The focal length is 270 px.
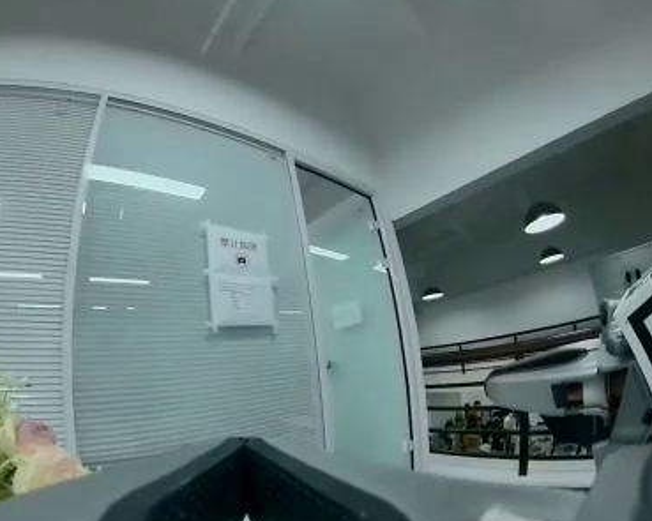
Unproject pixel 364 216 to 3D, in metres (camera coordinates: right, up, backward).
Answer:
(0.327, 0.369, -2.328)

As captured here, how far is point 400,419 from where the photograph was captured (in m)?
1.80

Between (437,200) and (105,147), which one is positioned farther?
(437,200)

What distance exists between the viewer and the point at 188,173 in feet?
3.62

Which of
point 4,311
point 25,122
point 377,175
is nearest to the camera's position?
point 4,311

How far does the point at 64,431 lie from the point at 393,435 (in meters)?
2.05

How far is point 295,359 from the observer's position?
1178 mm

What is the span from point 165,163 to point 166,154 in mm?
56

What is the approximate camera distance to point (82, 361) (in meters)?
0.55

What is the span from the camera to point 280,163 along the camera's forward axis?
1.61m

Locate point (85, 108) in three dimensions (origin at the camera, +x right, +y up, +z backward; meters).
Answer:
(-1.001, 0.764, -0.833)

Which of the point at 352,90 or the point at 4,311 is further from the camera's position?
the point at 352,90

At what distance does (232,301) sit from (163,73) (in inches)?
54.55

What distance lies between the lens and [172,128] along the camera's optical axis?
1.13 metres

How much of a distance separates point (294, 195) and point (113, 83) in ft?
3.77

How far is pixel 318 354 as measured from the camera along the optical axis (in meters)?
1.28

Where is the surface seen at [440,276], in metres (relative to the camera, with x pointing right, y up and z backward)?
(2.585, -0.303, -6.145)

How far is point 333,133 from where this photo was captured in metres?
2.24

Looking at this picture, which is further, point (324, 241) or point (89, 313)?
point (324, 241)

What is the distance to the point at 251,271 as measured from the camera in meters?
1.16

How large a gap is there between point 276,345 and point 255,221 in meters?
0.61

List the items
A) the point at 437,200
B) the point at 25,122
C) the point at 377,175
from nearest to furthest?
the point at 25,122
the point at 437,200
the point at 377,175

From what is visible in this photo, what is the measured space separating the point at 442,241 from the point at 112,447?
6.20 metres
